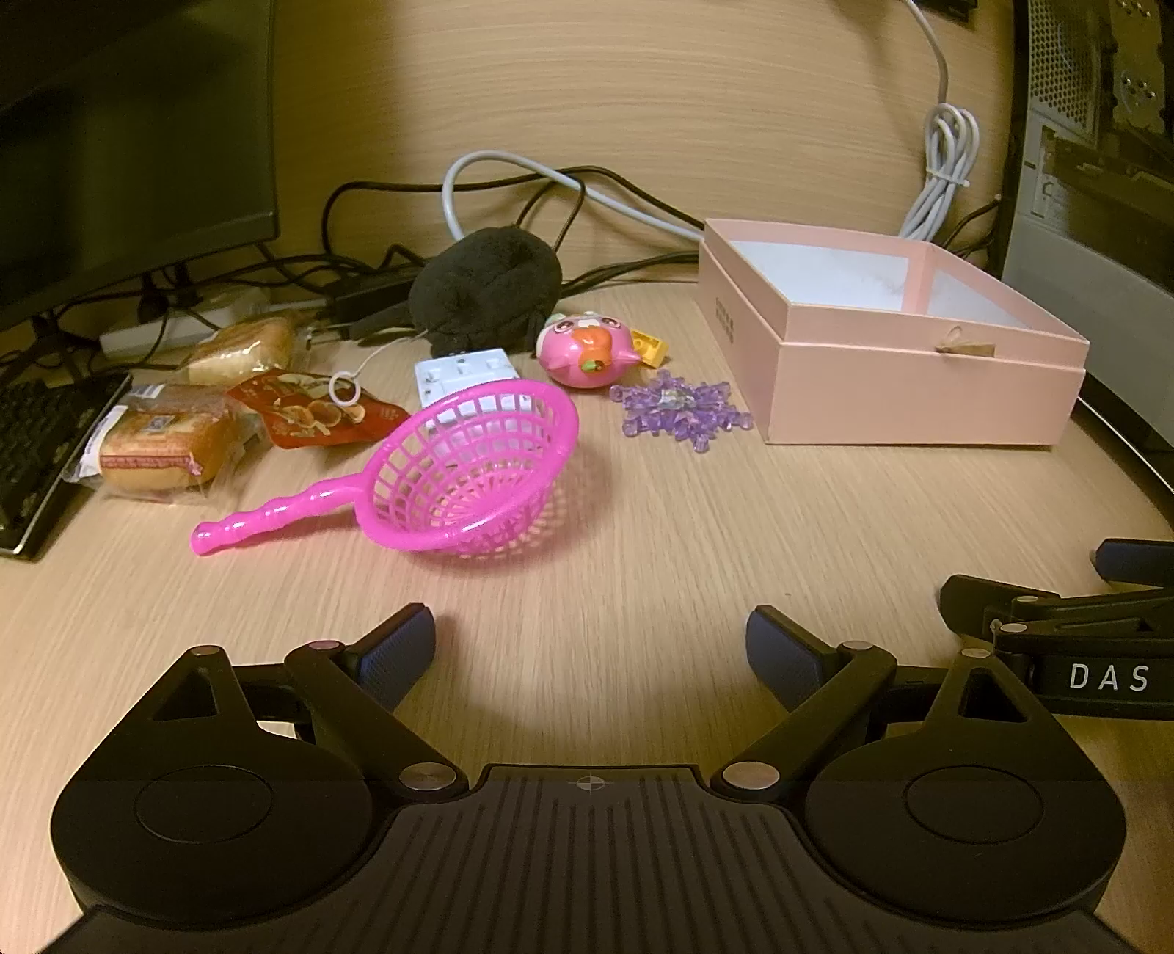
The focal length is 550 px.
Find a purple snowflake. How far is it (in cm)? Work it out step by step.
Location: (683, 412)
Endpoints: (610, 395), (752, 426)
Apparent size = √((752 - 610)² + (426 - 395)²) = 145 px
Physical size ≈ 7.1 cm
Depth = focal length × physical size / apparent size = 550 × 7.1 / 145 = 26.9 cm
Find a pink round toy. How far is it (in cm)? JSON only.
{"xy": [588, 353], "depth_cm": 25.4}
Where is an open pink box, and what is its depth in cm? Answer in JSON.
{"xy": [918, 375], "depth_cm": 21.8}
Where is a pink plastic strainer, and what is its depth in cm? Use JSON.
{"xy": [456, 470], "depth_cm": 21.1}
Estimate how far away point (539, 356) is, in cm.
26.9
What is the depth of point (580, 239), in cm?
41.3
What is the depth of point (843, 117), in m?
0.343
